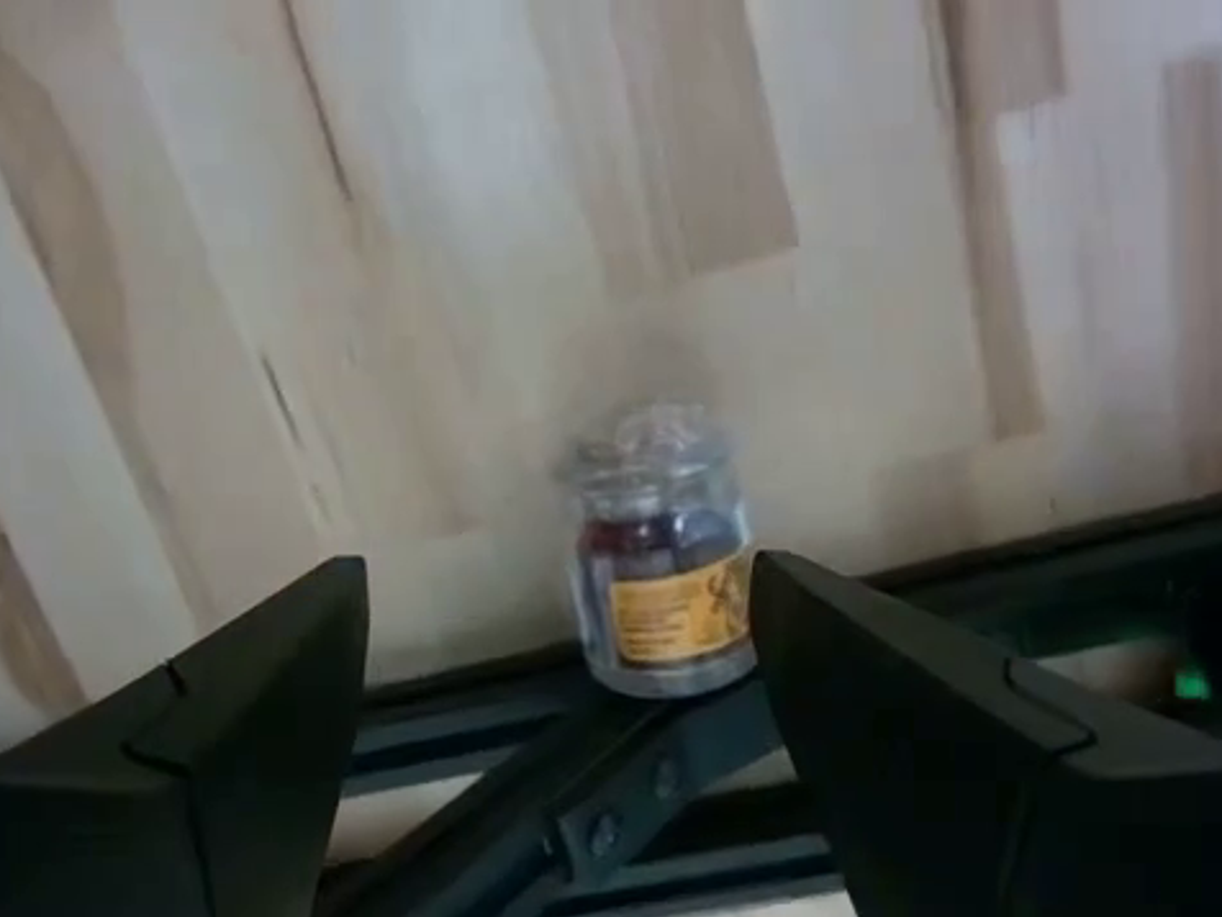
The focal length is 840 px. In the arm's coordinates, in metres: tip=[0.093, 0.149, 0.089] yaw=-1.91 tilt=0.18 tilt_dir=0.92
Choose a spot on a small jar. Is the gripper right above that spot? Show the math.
Small jar: at (661, 538)
Going straight down, the gripper lands at: (613, 413)
Gap right in the picture ≈ 0.012 m
Gap up in the picture ≈ -0.017 m
Picture right, in the arm's axes = (cos(yaw), sin(yaw)) = (cos(-1.91), sin(-1.91)) = (-0.333, -0.943)
Picture up, in the arm's axes = (-sin(yaw), cos(yaw)) = (0.943, -0.333)
Move = gap right × picture right + gap up × picture up = 0.012 × (-0.333, -0.943) + (-0.017) × (0.943, -0.333) = (-0.020, -0.006) m
Goal = tip + move = (0.093, 0.149) + (-0.020, -0.006) = (0.073, 0.143) m
Distance to move = √((-0.020)² + (-0.006)²) = 0.021 m
Lined up (within 0.02 m)? 0.021 ≥ 0.02, so no
